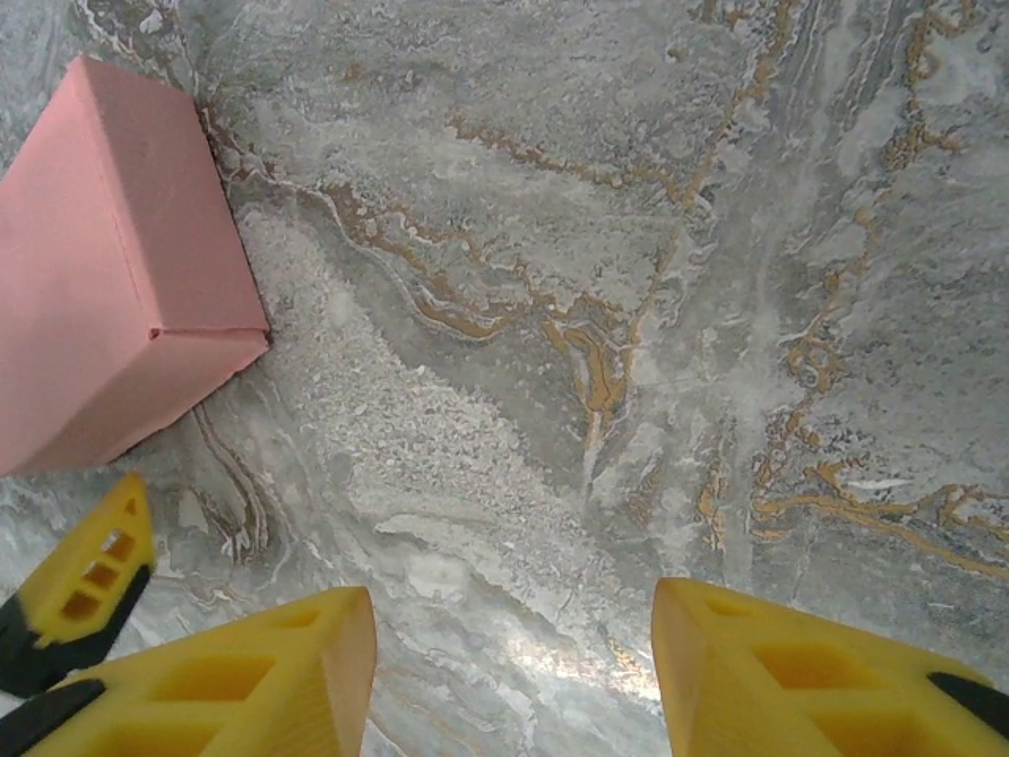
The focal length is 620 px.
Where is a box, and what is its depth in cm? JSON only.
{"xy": [111, 268], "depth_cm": 19.9}
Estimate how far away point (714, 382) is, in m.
0.142
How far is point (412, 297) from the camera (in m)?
0.189
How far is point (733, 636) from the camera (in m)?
0.072
